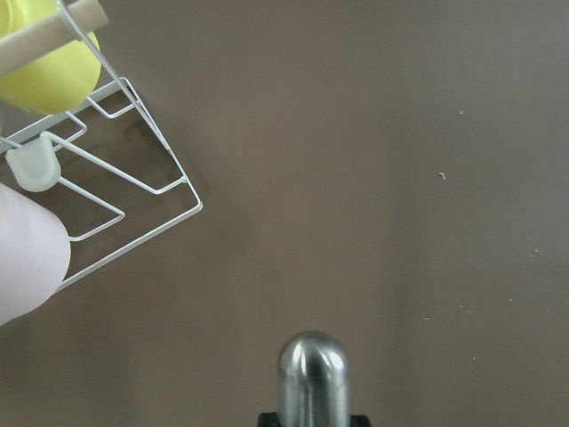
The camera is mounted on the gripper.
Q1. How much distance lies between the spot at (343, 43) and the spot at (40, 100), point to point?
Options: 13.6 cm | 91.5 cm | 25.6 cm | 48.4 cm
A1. 25.6 cm

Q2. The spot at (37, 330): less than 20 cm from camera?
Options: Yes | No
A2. No

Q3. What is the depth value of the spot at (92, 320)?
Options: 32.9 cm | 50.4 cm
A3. 32.9 cm

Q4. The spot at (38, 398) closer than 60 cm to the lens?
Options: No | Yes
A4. Yes

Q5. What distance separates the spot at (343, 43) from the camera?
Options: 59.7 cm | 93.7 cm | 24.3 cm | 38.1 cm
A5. 38.1 cm

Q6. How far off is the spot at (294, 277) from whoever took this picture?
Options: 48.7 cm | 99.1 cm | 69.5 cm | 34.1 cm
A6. 34.1 cm

